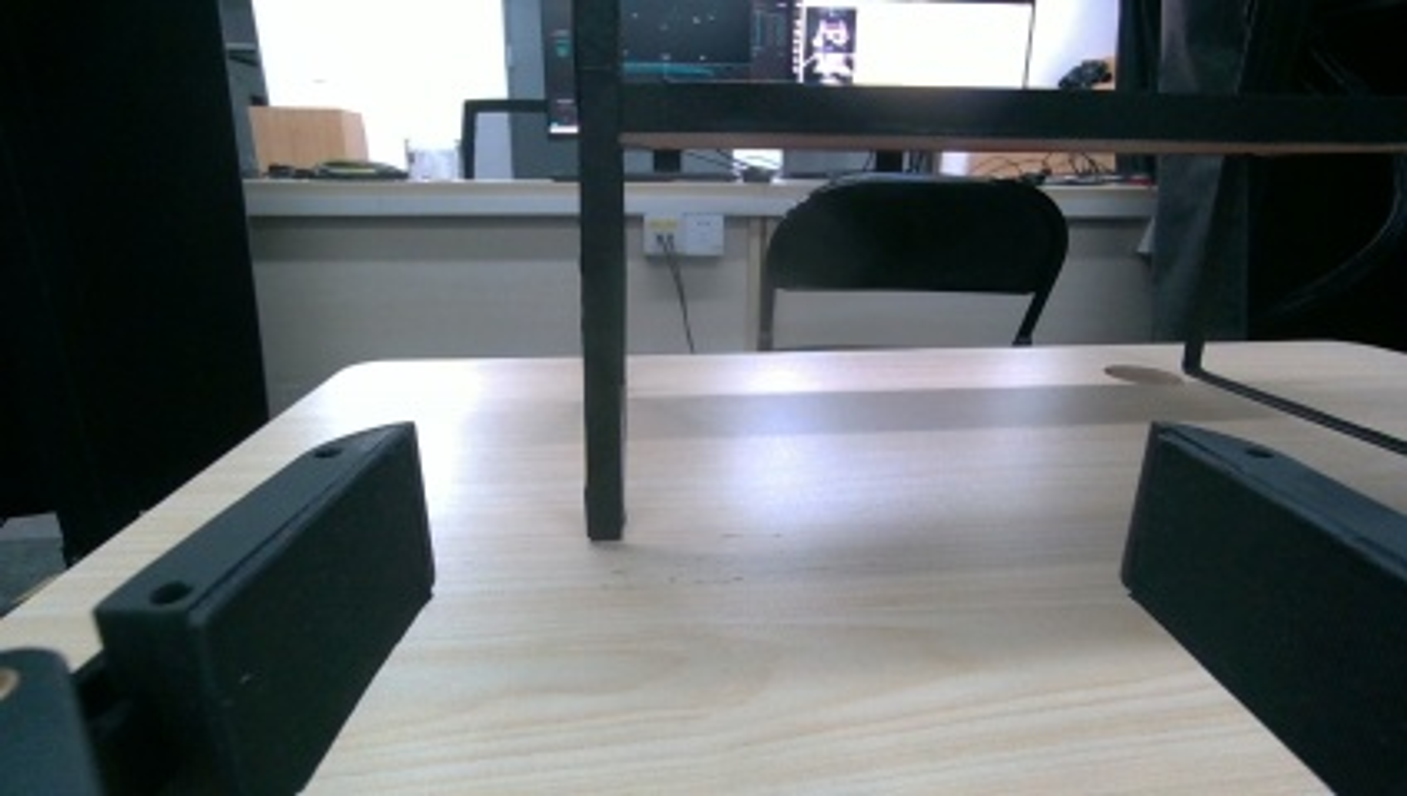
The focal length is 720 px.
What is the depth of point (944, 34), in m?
1.714
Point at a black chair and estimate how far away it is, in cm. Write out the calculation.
Pixel: (910, 250)
Endpoints: (766, 263), (1064, 255)
Apparent span = sqrt((1064 - 766)**2 + (263 - 255)**2) = 298 px
True span ~ 43.5 cm
Depth = focal length * true span / apparent span = 720 * 43.5 / 298 = 105.1 cm
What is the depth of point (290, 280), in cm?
143.1
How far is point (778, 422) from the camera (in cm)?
43.1
